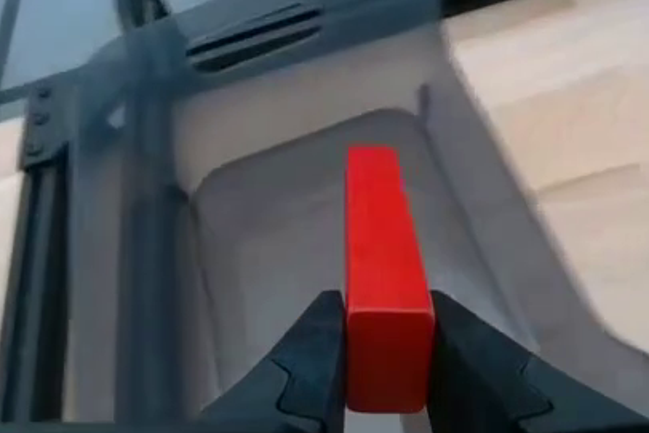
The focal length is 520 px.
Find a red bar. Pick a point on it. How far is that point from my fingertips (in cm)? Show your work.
Where the fingertips would meet: at (375, 319), depth: about 11.0 cm
Red bar: at (389, 289), depth: about 9.0 cm
Ahead = object depth - fingertip depth = 9.0 - 11.0 = -2.0 cm
Right of the fingertips: about 0.1 cm
Down from the fingertips: about -0.8 cm
Total distance = sqrt(ahead^2 + right^2 + down^2) = sqrt((-2.0)^2 + 0.1^2 + (-0.8)^2) = 2.2 cm
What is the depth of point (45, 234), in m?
0.248
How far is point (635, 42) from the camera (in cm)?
24.6
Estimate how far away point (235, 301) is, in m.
0.229
